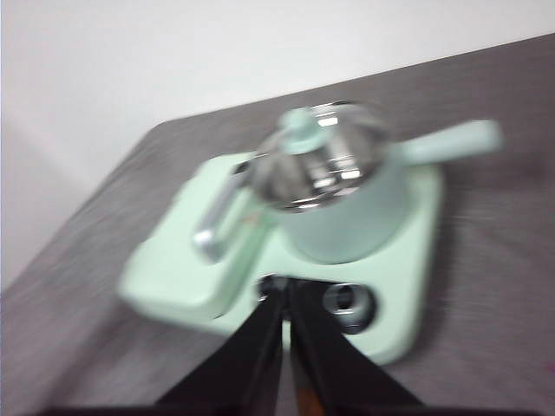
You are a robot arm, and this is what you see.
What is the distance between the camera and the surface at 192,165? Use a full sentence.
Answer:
In camera coordinates, the surface at 192,165 has a depth of 83.0cm.
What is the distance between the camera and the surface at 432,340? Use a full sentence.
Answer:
In camera coordinates, the surface at 432,340 has a depth of 35.6cm.
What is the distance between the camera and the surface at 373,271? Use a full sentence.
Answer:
In camera coordinates, the surface at 373,271 has a depth of 36.8cm.
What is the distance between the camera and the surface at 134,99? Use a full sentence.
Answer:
In camera coordinates, the surface at 134,99 has a depth of 109.4cm.
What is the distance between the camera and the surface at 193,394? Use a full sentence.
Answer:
In camera coordinates, the surface at 193,394 has a depth of 6.9cm.
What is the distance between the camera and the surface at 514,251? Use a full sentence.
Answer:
In camera coordinates, the surface at 514,251 has a depth of 38.0cm.
